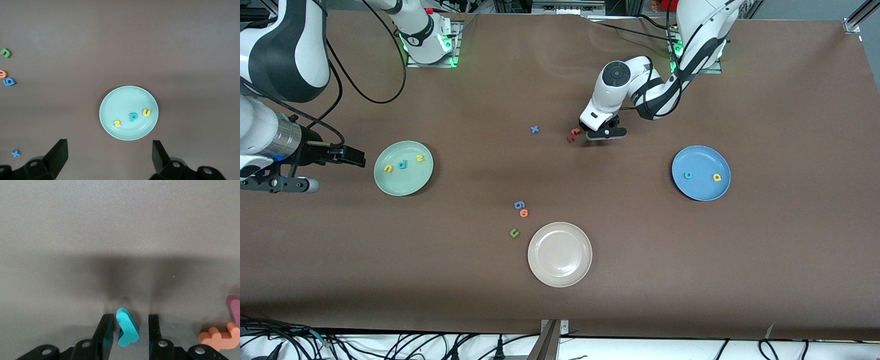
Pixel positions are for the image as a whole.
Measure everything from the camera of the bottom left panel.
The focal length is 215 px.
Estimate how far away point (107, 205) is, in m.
0.15
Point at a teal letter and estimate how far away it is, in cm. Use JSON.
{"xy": [126, 327], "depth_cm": 15.2}
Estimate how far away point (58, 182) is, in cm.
14.3
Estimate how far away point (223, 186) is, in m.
0.15
